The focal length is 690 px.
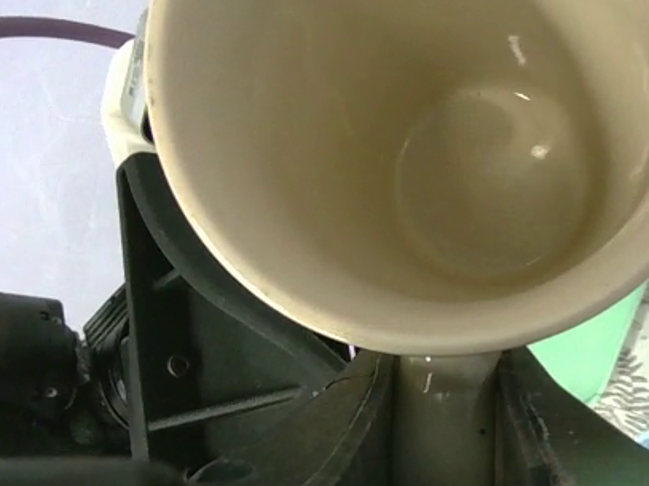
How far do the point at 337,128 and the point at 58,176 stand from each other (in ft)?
2.000

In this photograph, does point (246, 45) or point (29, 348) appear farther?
point (29, 348)

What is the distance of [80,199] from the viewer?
2.343ft

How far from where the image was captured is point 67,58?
68.6 centimetres

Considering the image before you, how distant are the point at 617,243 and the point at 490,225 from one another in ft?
0.175

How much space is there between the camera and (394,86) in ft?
0.496

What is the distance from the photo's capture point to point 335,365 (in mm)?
167

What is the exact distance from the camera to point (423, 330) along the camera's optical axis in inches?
3.94

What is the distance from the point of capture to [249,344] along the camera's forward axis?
0.187m

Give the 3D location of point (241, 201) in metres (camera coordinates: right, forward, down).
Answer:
(-0.013, 0.121, -0.007)

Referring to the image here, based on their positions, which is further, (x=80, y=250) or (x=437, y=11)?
(x=80, y=250)

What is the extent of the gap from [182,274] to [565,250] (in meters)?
0.104

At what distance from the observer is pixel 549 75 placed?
0.143m

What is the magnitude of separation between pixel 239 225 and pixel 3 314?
0.577 feet

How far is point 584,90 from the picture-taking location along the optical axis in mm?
138

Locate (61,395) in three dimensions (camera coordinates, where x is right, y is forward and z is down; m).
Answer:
(-0.093, 0.267, 0.055)

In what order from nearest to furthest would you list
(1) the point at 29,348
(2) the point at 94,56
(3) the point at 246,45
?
(3) the point at 246,45 → (1) the point at 29,348 → (2) the point at 94,56

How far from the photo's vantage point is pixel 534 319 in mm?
95

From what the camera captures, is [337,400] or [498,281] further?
[498,281]

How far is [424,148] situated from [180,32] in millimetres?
61

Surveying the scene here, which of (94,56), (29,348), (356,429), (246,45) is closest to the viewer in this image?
(356,429)

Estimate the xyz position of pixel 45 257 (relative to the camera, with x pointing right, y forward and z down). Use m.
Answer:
(-0.259, 0.710, 0.014)
